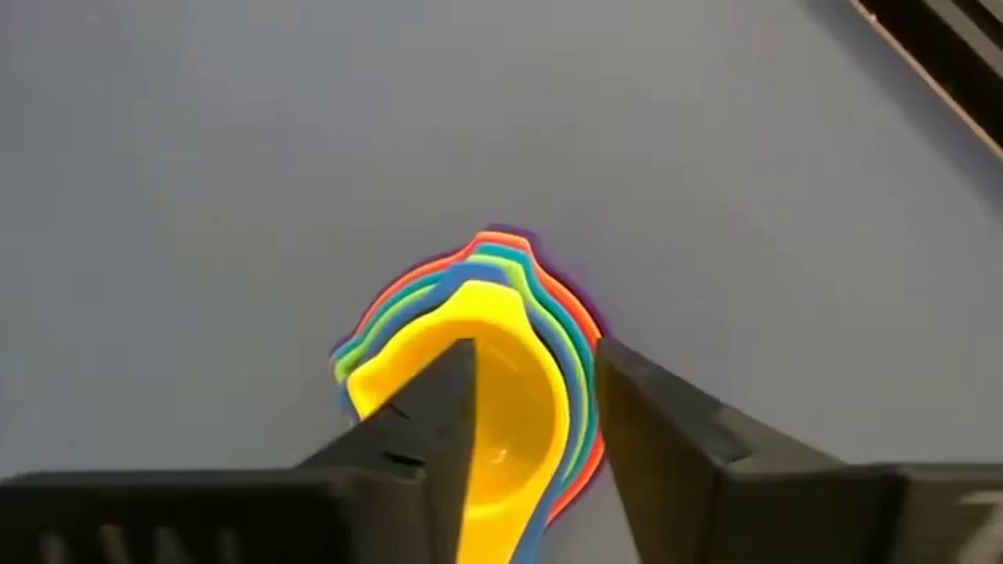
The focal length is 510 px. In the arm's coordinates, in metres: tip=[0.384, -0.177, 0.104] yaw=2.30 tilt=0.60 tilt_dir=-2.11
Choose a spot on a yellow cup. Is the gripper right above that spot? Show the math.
Yellow cup: at (502, 394)
Where the gripper would land: (560, 376)
Offset right in the picture ≈ -0.018 m
Offset up in the picture ≈ -0.005 m
Picture right, in the arm's axes = (cos(yaw), sin(yaw)) = (cos(2.30), sin(2.30)) = (-0.666, 0.746)
Picture up, in the arm's axes = (-sin(yaw), cos(yaw)) = (-0.746, -0.666)
Move = offset right · picture right + offset up · picture up = -0.018 · (-0.666, 0.746) + (-0.005) · (-0.746, -0.666) = (0.016, -0.010) m
New position = tip + move = (0.384, -0.177) + (0.016, -0.010) = (0.400, -0.187) m
Length of the move = √(0.016² + (-0.010)²) = 0.019 m
Lined up (within 0.02 m)? 0.019 < 0.02, so yes
